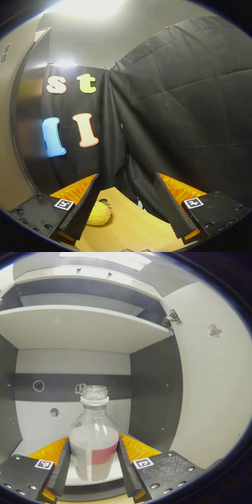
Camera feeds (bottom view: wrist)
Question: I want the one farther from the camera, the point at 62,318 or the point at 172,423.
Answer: point at 172,423

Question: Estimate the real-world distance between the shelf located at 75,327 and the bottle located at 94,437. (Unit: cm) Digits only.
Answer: 30.5

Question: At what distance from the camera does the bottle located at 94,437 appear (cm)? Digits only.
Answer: 9.4

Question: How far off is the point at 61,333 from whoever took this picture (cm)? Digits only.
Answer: 28.1

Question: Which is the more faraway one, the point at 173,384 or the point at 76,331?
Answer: point at 173,384

